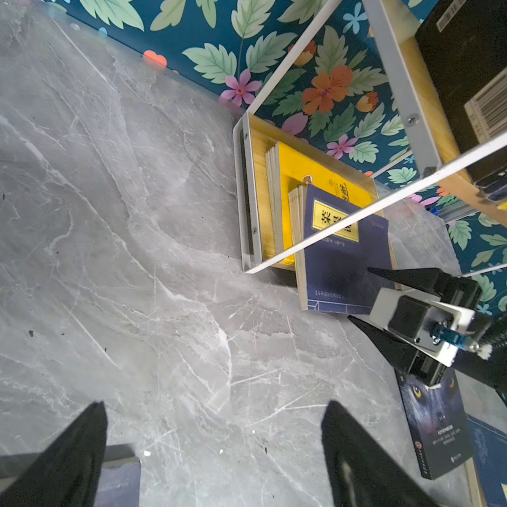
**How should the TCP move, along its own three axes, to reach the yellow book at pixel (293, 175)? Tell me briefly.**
It's 0.098 metres right, 0.015 metres up and 0.292 metres forward.

